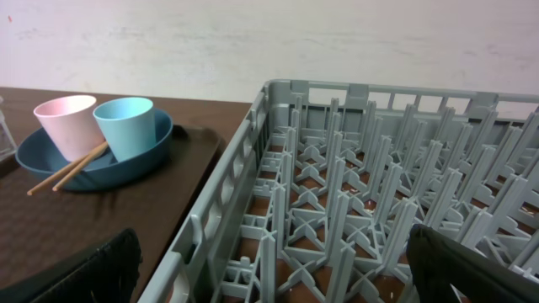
In an image editor, if I drag the pinkish-white cup located at (64, 114) horizontally until it overlaps the gripper, which direction, left or right, do I drag?
right
If someone wants to set a spoon beside the light blue cup located at (126, 127) on the side opposite the gripper, which side, left or right, in the camera's view should they use?
left
